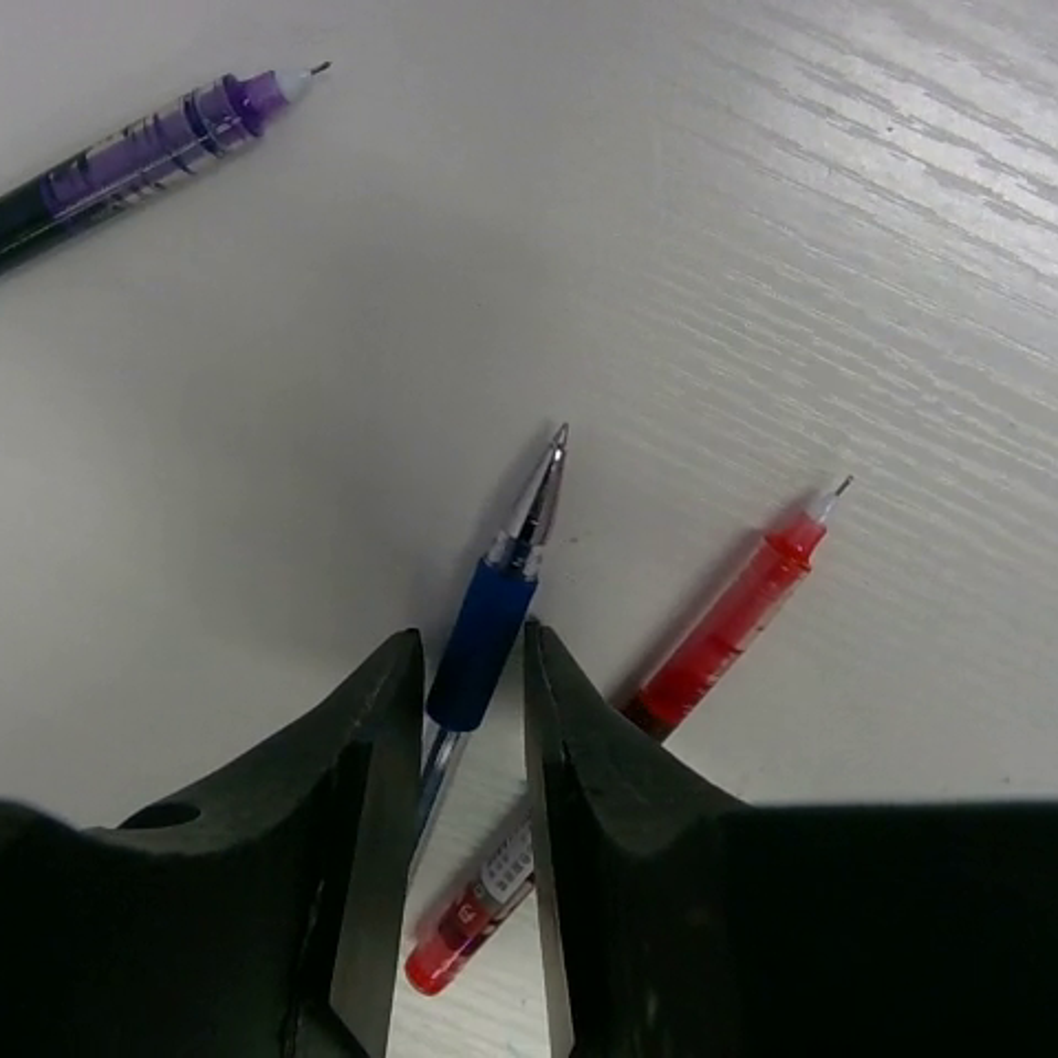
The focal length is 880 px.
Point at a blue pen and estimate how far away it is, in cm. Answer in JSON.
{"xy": [501, 594], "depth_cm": 14.4}
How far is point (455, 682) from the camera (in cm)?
15.0
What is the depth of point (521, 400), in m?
0.140
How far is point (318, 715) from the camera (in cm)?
10.4
